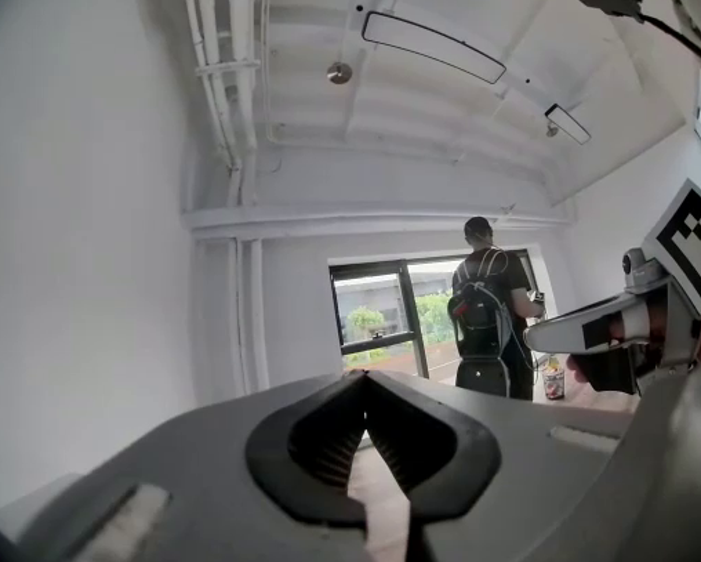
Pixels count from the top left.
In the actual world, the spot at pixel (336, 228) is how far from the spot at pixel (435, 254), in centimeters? 129 cm
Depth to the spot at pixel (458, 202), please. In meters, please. 2.27 m
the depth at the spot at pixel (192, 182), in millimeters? 1363 mm
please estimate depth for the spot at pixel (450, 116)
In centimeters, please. 191 cm
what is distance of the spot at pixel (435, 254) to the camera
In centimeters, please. 235 cm
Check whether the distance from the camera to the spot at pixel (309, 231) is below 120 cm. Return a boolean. False
